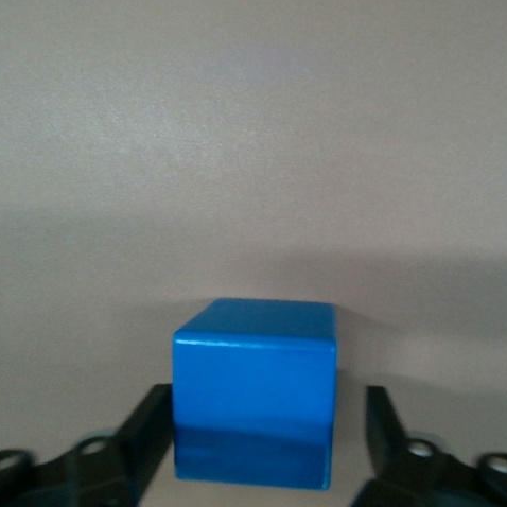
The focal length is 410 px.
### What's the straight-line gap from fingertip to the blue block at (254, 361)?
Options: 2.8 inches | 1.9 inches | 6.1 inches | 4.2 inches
1.9 inches

